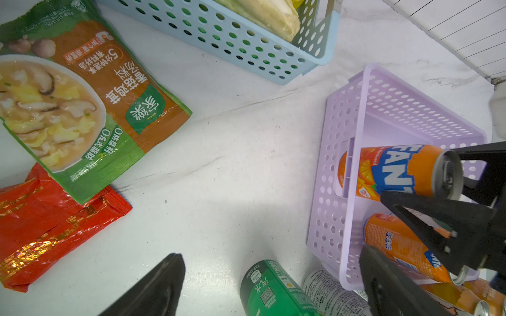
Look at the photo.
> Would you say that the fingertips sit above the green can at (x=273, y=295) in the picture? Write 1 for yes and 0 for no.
1.
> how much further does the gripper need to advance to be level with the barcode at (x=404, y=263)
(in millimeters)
About 98 mm along the axis.
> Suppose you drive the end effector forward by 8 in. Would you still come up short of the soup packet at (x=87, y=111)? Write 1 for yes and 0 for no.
0
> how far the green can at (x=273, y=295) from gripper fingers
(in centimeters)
That's about 11.8 cm.
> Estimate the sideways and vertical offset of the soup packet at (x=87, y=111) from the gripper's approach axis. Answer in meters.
It's 0.159 m to the left and 0.052 m up.
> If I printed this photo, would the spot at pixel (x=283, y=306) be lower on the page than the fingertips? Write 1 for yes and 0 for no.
1.
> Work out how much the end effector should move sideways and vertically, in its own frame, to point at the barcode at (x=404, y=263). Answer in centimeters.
To line the gripper up with the barcode at (x=404, y=263) in its own frame, it should move 20.0 cm to the right and 14.8 cm down.
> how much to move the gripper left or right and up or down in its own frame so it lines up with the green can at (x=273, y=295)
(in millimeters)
In gripper coordinates, pointing the fingers straight at the green can at (x=273, y=295) calls for a shift of 11 mm to the right and 110 mm down.
